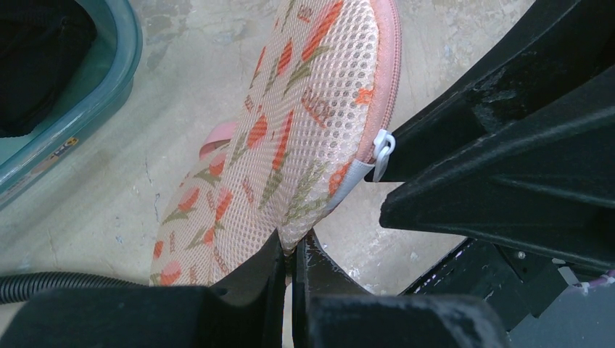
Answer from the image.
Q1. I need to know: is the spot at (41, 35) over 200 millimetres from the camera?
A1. yes

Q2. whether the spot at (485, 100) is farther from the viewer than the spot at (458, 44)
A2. no

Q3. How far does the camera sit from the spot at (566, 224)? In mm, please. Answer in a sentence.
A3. The depth of the spot at (566, 224) is 105 millimetres.

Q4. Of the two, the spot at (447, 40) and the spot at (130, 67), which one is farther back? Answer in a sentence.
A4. Measured from the camera, the farther of the spot at (447, 40) and the spot at (130, 67) is the spot at (447, 40).

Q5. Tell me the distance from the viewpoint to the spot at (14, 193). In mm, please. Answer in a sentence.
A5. The depth of the spot at (14, 193) is 275 millimetres.

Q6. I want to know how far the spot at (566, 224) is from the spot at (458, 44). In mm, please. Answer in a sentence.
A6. The vector from the spot at (566, 224) to the spot at (458, 44) has a length of 375 millimetres.

